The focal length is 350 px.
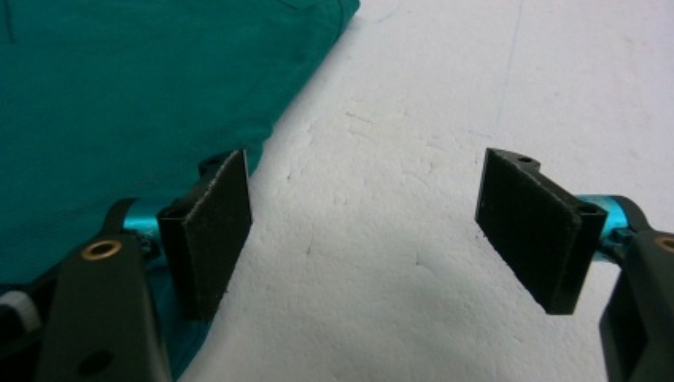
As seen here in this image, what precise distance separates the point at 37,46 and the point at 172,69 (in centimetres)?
7.3

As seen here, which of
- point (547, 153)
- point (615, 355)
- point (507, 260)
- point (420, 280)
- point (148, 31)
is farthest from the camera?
point (148, 31)

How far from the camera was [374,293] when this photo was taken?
11.3 cm

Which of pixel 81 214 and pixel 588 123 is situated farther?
pixel 588 123

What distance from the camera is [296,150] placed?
0.481 feet

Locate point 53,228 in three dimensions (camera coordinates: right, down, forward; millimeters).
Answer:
(-92, 12, 111)

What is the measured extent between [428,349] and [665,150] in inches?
5.67

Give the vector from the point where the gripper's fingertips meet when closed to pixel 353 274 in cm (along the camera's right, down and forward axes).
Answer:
(-0.3, 2.2, 0.4)

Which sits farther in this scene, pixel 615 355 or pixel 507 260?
pixel 507 260

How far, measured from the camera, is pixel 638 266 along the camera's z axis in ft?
0.205

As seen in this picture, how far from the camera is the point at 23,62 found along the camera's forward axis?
173 millimetres

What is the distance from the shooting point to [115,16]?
0.196 meters

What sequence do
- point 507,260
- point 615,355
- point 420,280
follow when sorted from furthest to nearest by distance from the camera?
1. point 420,280
2. point 507,260
3. point 615,355

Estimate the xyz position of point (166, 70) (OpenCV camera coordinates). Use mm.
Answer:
(-88, -62, 178)

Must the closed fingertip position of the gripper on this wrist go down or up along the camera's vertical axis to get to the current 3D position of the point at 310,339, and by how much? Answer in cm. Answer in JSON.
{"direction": "down", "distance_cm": 3.9}

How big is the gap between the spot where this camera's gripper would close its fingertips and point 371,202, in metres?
0.021

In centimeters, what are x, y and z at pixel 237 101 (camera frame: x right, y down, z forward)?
(-4.7, -4.3, 16.5)

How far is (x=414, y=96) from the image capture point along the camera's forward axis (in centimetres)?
16.8

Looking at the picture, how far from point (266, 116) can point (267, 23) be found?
0.076 meters

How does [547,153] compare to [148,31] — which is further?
[148,31]

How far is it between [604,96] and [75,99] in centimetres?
25.9

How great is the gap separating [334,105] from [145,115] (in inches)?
3.44

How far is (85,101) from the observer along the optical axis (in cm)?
16.2

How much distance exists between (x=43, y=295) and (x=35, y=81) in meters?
0.154

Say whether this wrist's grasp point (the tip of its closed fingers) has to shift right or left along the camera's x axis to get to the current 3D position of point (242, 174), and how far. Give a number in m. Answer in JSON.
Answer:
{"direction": "left", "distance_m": 0.037}

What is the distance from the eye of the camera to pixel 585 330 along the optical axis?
0.355ft

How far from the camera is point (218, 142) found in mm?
143
